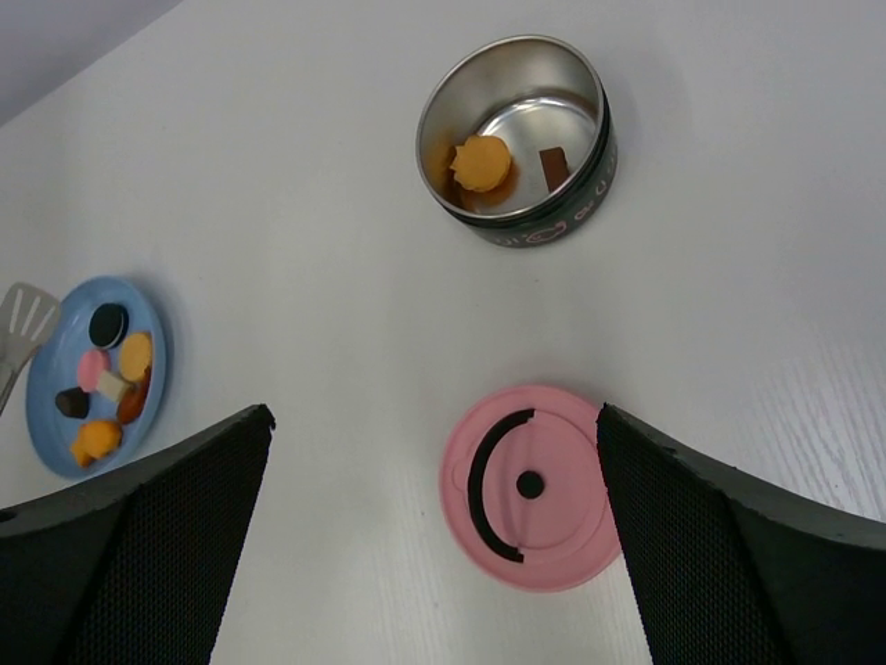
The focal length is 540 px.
Prompt: In this image, is the food located at (481, 165) less than 20 centimeters from the tips of the fingers? Answer yes or no.
Response: no

Prompt: Where along the depth axis is the pink lid located at (523, 499), counting from the camera, in cm?
Response: around 32.8 centimeters

Prompt: quick check: the pink lid located at (523, 499) left or right of the tool tip
Response: right

